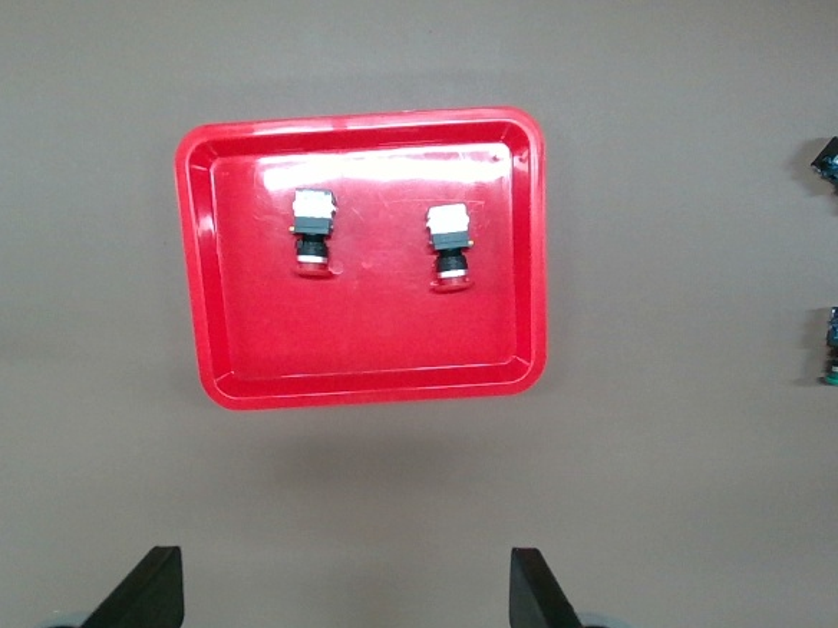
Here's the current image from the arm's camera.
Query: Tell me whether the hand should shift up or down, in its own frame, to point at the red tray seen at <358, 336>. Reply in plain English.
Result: In the gripper's own frame, pointing straight at the red tray seen at <358, 336> requires the gripper to move up.
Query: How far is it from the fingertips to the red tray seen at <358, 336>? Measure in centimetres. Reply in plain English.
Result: The red tray seen at <358, 336> is located 39.4 cm from the end effector's fingertips.
